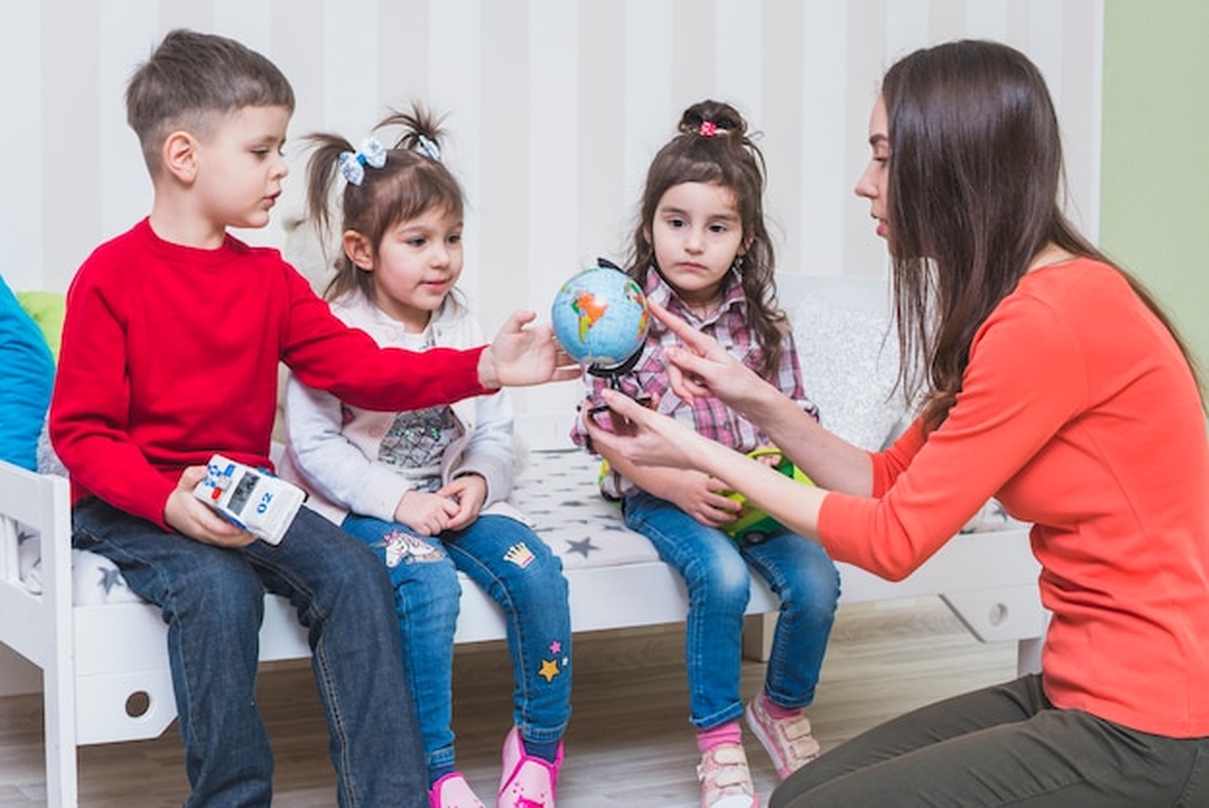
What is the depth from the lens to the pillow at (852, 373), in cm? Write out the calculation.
Opposite edges: (837, 300), (869, 450)
Physical span across the line of sight: about 25.5 cm
Apparent span = sqrt((869 - 837)^2 + (450 - 300)^2) = 153 px
Focal length: about 1580 px
Depth = focal length * physical span / apparent span = 1580 * 25.5 / 153 = 263.3 cm
